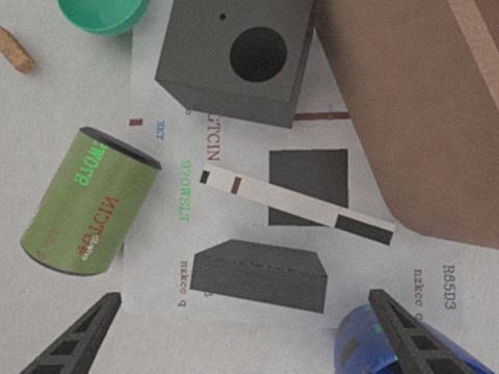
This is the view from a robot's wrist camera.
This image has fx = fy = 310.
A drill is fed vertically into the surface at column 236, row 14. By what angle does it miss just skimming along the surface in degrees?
90
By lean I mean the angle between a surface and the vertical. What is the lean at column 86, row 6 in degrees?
44
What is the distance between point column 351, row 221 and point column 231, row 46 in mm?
173
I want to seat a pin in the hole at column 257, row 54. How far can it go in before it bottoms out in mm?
65
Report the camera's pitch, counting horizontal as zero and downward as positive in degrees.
80
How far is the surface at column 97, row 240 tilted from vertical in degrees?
34
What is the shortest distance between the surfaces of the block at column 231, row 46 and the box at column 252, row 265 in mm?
108
